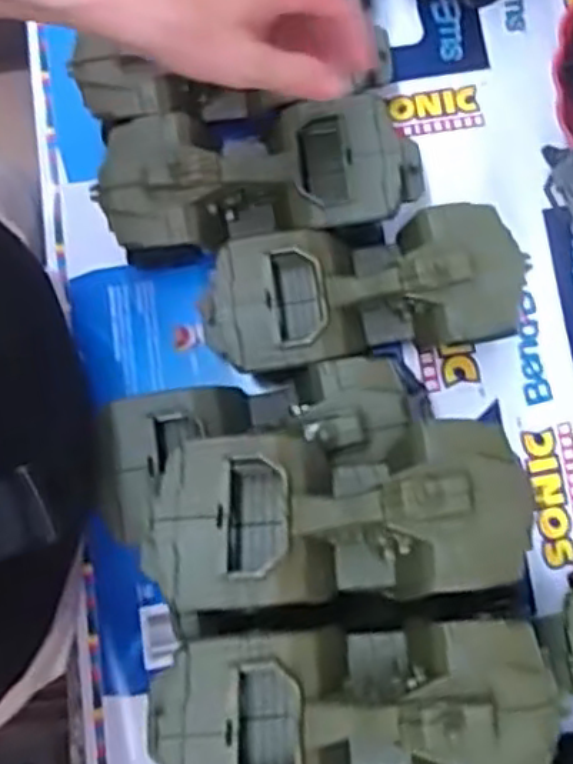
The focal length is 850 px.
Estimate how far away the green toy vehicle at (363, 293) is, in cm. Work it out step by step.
Edges: (202, 317), (525, 264)
Real size: about 19.8 cm
Size in the image = sqrt((525 - 202)^2 + (317 - 264)^2) = 327 px
Depth = focal length * real size / size in the image = 850 * 19.8 / 327 = 51.5 cm
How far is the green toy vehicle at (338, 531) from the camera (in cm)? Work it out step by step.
Edges: (147, 531), (533, 506)
Real size: about 19.0 cm
Size in the image = sqrt((533 - 147)^2 + (531 - 506)^2) = 387 px
Depth = focal length * real size / size in the image = 850 * 19.0 / 387 = 41.7 cm
